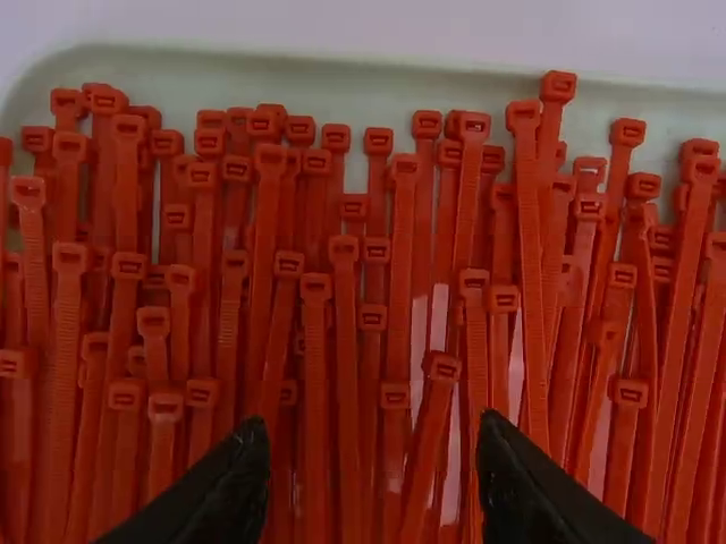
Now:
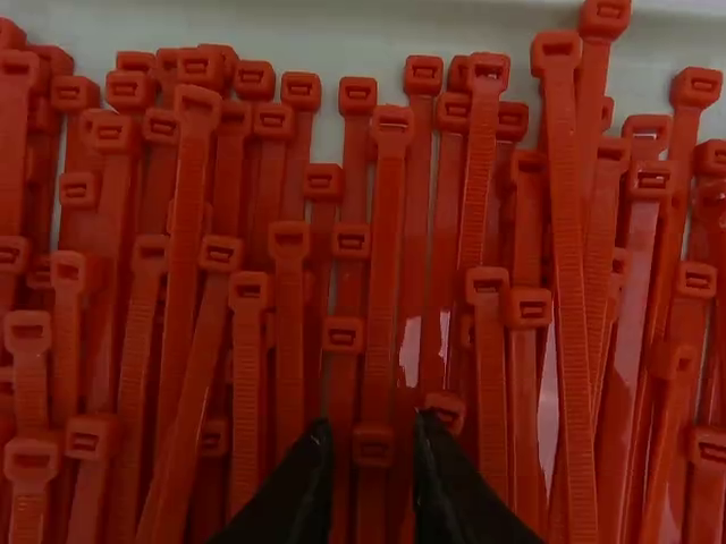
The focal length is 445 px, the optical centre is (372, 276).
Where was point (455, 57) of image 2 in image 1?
[450, 111]
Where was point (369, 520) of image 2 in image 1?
[393, 446]
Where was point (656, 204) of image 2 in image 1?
[593, 223]
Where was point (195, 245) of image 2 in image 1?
[270, 259]
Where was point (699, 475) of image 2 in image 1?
[620, 411]
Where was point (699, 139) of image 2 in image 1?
[630, 170]
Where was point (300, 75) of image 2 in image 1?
[335, 127]
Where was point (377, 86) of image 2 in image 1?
[393, 135]
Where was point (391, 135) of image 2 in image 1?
[405, 174]
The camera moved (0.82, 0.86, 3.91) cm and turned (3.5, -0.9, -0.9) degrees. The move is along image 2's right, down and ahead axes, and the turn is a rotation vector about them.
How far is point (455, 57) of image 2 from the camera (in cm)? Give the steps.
Match in image 1: (450, 111)
Lens distortion: small
Without the rotation = (450, 111) rotated by (-3.5, 0.9, 0.9) degrees = (458, 142)
Parallax in y = 142 − 57 = 85 px
Pixels from centre = 142 − 276 = -134 px
Depth = (focal length × move down − pixels from centre × move ahead) ÷ parallax = (445 × 0.86 − (-134) × 3.91) ÷ 85 = (382.7 − (-523.94)) ÷ 85 = 906.64 ÷ 85 = 10.7 cm
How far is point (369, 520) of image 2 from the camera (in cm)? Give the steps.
Match in image 1: (393, 446)
Lens distortion: small
Without the rotation = (393, 446) rotated by (-3.5, 0.9, 0.9) degrees = (398, 478)
Parallax in y = 478 − 520 = -42 px
Pixels from centre = 478 − 276 = 202 px
Depth = (focal length × move down − pixels from centre × move ahead) ÷ parallax = (445 × 0.86 − 202 × 3.91) ÷ (-42) = (382.7 − 789.82) ÷ (-42) = -407.12 ÷ (-42) = 9.7 cm
